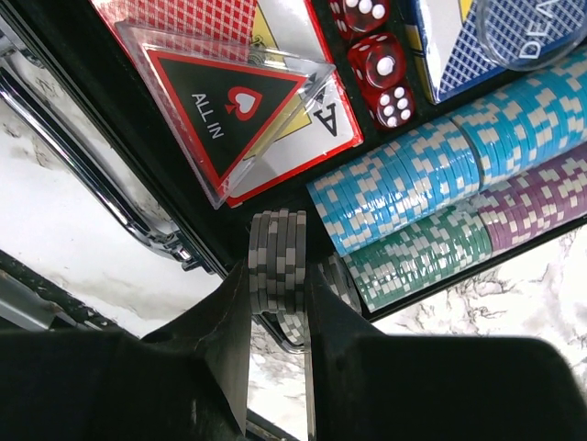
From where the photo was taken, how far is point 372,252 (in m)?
0.176

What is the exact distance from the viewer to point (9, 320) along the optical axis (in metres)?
0.209

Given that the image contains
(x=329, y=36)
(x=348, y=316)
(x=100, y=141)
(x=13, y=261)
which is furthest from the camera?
(x=13, y=261)

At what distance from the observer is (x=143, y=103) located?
0.422 feet

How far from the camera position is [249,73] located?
0.399 ft

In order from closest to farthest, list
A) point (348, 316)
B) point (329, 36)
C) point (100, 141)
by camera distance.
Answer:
point (348, 316) → point (329, 36) → point (100, 141)

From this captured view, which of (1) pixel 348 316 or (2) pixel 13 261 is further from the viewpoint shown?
(2) pixel 13 261

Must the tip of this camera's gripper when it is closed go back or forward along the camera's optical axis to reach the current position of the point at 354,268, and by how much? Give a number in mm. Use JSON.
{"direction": "forward", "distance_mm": 28}

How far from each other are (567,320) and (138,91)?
36.5 cm

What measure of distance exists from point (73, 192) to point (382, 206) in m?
0.145

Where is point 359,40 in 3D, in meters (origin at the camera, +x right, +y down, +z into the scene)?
(0.025, -0.073, 0.141)

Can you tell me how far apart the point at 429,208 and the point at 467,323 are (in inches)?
6.84

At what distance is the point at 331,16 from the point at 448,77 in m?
0.053

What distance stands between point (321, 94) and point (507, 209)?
10.4 cm

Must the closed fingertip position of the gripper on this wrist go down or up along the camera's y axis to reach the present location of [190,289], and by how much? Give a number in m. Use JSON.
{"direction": "down", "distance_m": 0.020}

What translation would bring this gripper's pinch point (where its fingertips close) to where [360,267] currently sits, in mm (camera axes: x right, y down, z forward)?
(38, 2, 27)

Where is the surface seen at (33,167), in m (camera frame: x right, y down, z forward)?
(-0.120, -0.026, 0.163)

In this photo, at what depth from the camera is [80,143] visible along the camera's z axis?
0.157 meters

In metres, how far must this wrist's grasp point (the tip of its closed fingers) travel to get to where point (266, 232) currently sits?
0.020

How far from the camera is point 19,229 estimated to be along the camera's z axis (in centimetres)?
17.8

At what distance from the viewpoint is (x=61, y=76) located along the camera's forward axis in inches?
4.47

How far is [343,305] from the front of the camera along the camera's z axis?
0.312ft

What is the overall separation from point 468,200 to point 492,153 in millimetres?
33

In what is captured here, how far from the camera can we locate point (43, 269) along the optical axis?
0.192 meters

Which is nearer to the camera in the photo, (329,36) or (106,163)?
(329,36)

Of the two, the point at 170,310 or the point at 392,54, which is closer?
the point at 392,54

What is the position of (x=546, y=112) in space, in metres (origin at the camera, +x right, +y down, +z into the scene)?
(0.100, -0.045, 0.142)
